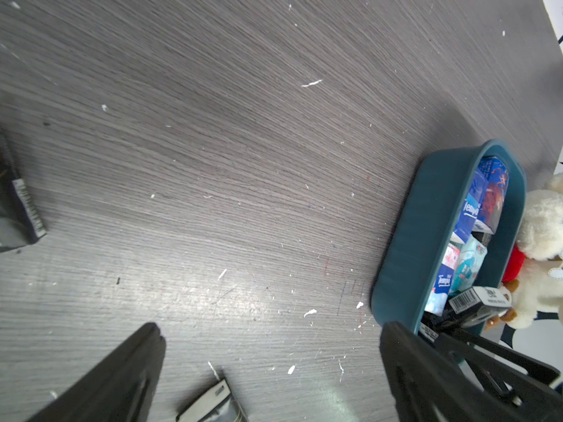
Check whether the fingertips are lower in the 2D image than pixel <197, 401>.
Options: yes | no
no
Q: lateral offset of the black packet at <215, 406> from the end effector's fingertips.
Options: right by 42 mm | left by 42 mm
left by 42 mm
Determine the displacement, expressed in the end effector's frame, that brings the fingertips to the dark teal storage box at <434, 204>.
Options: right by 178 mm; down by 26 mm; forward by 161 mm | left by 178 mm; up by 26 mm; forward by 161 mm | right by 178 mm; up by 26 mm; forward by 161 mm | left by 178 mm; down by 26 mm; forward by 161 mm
right by 178 mm; down by 26 mm; forward by 161 mm
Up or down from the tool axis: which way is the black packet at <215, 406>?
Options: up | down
down
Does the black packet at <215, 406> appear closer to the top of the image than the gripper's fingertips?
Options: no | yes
no
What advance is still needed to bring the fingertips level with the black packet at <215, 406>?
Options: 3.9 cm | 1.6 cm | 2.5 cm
3.9 cm
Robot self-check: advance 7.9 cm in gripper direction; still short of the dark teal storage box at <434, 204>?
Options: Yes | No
Yes
